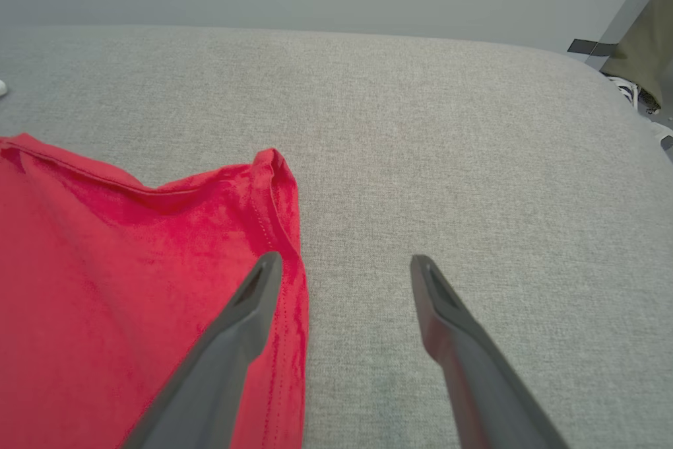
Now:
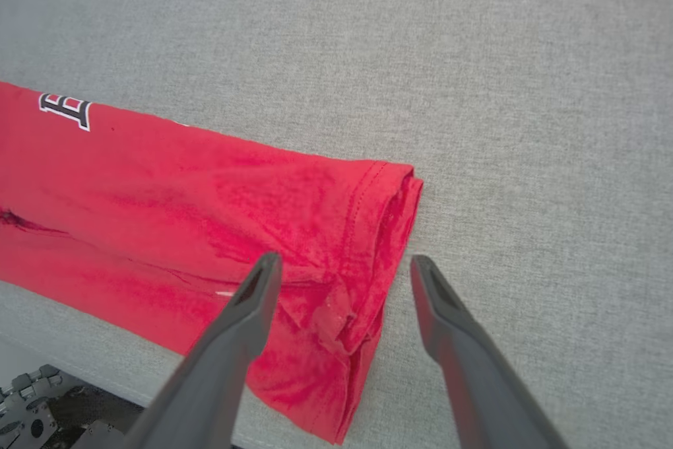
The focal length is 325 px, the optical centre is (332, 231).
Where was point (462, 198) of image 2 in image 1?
[365, 392]
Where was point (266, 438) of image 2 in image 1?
out of view
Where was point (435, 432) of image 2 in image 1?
out of view
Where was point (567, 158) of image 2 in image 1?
hidden
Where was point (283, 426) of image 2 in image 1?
out of view
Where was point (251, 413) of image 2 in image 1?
out of view
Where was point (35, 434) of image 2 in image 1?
out of view
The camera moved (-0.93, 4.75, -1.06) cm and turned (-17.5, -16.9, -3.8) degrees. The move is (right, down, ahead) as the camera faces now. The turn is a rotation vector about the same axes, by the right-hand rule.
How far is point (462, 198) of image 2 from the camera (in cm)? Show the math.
Same point in image 1: (365, 392)
Lens distortion: small
Corrected for the turn = (365, 392) rotated by (17.5, 16.9, 3.8) degrees = (452, 293)
Shift in y = 293 - 198 = 95 px
Pixels from centre = 293 - 231 = 62 px
Depth = (focal length × move down - pixels from centre × move ahead) / shift = (325 × 4.75 - 62 × (-1.06)) / 95 = (1543.75 - (-65.72)) / 95 = 1609.47 / 95 = 16.9 cm
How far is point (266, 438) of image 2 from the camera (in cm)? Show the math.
Same point in image 1: out of view, so can't triangulate
Depth ≈ 18.2 cm
